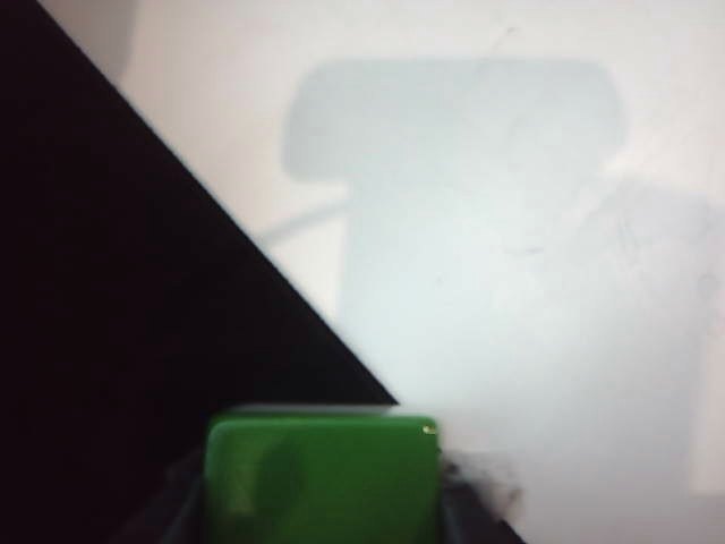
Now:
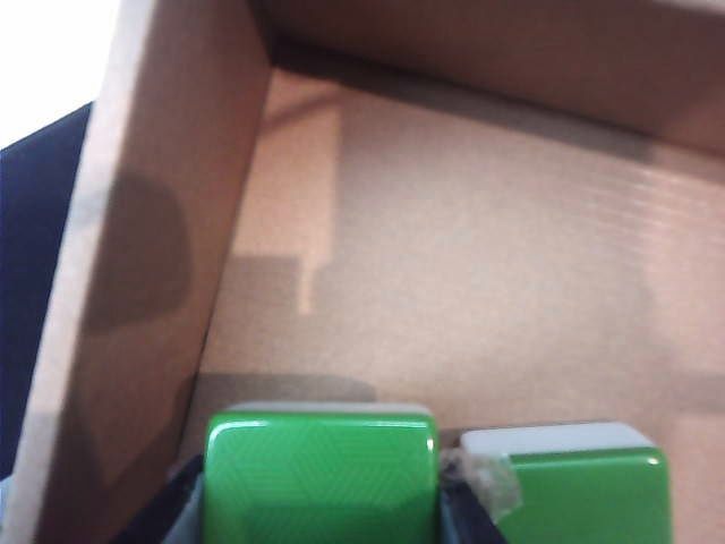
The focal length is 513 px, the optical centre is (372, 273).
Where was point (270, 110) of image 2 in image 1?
out of view
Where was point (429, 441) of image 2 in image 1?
moved
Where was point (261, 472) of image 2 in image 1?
moved
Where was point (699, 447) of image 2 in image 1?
out of view
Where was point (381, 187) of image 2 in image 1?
out of view
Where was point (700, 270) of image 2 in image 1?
out of view
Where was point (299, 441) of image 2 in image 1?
moved
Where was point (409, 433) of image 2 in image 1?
moved
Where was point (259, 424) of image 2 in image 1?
moved
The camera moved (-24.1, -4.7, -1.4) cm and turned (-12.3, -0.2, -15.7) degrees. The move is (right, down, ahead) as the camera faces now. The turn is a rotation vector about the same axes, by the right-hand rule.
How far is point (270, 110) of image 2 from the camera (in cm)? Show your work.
Match in image 1: out of view, so can't triangulate
Depth ≈ 13.2 cm
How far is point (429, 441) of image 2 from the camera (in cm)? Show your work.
Match in image 1: it moved, so can't triangulate
Depth ≈ 8.8 cm
